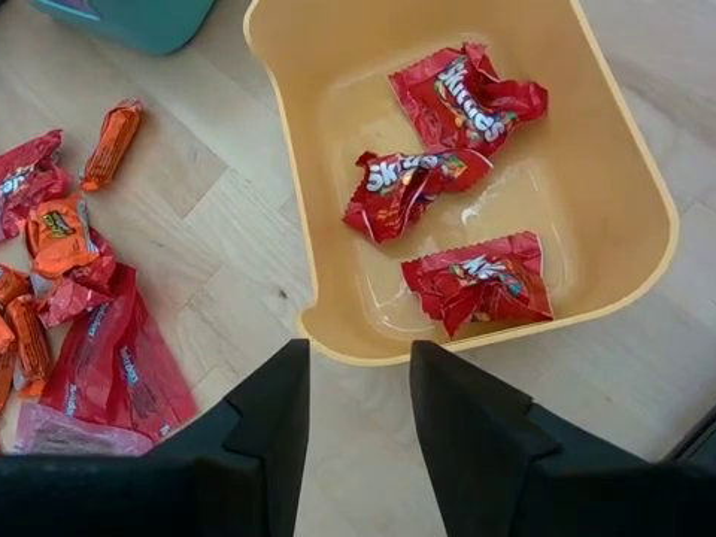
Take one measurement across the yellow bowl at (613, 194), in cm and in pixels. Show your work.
True size ≈ 14.6 cm
Opposite edges: (296, 187), (635, 125)
Size in pixels = sqrt((635 - 296)^2 + (187 - 125)^2) = 345 px
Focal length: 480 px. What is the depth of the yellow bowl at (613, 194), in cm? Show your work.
Depth = focal length * true size / size in pixels = 480 * 14.6 / 345 = 20.3 cm
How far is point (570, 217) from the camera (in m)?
0.240
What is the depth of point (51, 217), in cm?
32.8
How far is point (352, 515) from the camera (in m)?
0.247
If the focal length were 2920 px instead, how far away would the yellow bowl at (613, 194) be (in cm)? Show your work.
Depth = focal length * true size / size in pixels = 2920 * 14.6 / 345 = 123.6 cm
